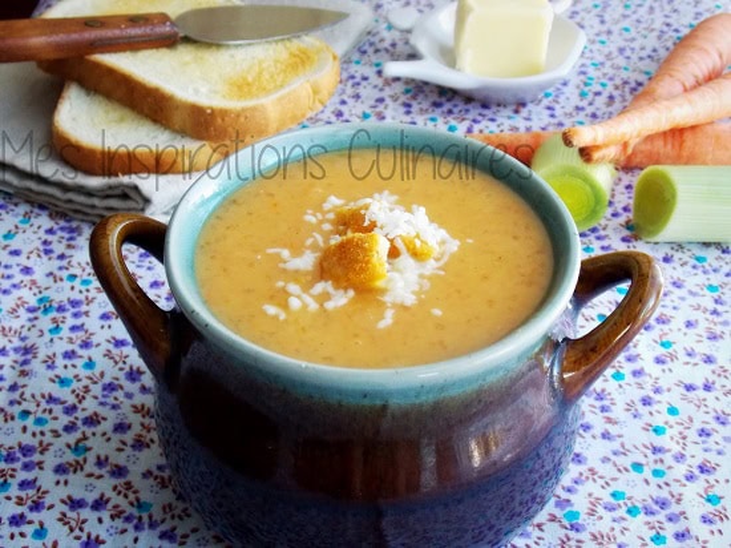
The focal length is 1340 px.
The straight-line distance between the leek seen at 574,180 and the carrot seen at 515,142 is 3.9 centimetres.
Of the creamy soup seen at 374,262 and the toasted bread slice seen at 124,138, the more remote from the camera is the toasted bread slice.
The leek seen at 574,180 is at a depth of 53.3 centimetres.
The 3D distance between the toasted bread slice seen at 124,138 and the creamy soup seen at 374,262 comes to 21.6 centimetres.
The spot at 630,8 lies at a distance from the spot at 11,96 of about 30.9 centimetres.
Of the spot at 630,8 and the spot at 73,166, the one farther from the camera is the spot at 630,8.
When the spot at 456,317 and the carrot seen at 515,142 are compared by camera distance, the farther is the carrot seen at 515,142.
